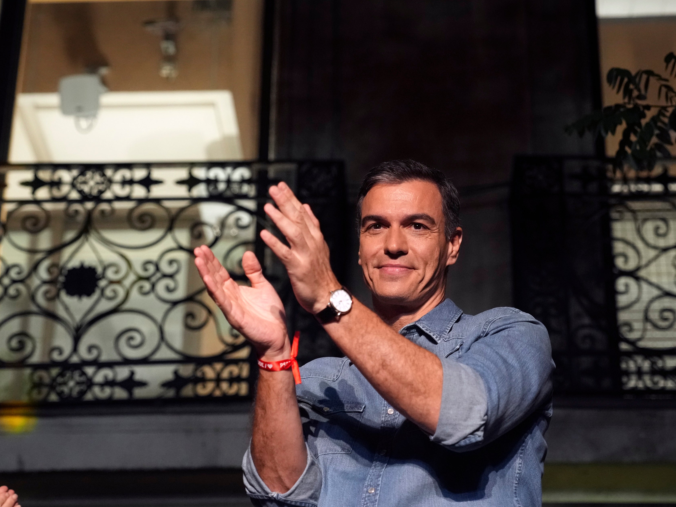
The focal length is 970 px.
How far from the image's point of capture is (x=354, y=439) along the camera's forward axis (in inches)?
84.6

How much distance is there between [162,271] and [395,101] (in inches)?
90.2

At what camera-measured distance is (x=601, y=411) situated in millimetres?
6041

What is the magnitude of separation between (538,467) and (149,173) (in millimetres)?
5029

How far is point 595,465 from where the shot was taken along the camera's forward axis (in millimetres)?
6147

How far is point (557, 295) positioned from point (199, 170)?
9.86 feet

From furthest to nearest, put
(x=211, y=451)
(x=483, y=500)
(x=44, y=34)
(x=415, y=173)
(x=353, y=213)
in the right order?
(x=44, y=34) → (x=353, y=213) → (x=211, y=451) → (x=415, y=173) → (x=483, y=500)

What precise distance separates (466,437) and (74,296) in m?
5.33

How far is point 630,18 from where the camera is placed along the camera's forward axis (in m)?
8.28

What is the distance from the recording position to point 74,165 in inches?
269

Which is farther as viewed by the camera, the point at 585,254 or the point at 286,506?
the point at 585,254

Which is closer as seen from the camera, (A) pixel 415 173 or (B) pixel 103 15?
(A) pixel 415 173

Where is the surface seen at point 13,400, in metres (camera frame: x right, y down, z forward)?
(-2.12, 0.97, 6.45)

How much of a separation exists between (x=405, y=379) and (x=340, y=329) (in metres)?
0.15

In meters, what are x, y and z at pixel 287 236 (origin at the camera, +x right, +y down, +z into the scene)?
(-0.09, -0.03, 1.83)

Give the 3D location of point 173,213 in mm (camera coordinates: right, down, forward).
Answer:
(-1223, -296, 7324)

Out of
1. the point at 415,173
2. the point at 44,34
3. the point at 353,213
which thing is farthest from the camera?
the point at 44,34

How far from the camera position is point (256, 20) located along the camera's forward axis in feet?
27.8

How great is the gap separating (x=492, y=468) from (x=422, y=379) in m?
0.34

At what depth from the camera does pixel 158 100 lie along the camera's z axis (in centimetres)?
820

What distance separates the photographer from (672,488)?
250 inches

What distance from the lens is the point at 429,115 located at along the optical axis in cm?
754
